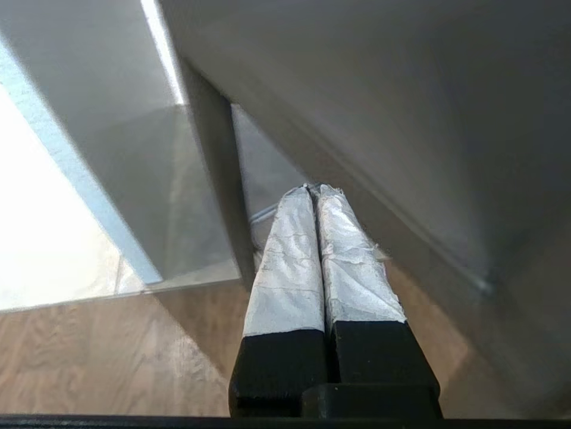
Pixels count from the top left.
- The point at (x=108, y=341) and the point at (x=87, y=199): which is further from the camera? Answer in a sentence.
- The farther one is the point at (x=108, y=341).
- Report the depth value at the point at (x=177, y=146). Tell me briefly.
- Around 107.8 centimeters.
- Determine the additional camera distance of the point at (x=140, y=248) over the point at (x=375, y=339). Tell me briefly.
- Estimated 62.5 centimeters.
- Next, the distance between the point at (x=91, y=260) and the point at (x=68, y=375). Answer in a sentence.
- It comes to 25.3 centimeters.
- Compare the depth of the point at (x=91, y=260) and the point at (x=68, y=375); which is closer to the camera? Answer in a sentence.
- It looks like the point at (x=68, y=375) is nearer.
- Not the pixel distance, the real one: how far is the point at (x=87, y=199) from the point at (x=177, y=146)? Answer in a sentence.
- That's roughly 52.2 centimeters.
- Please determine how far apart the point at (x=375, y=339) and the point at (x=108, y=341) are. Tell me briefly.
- Approximately 79.7 centimeters.
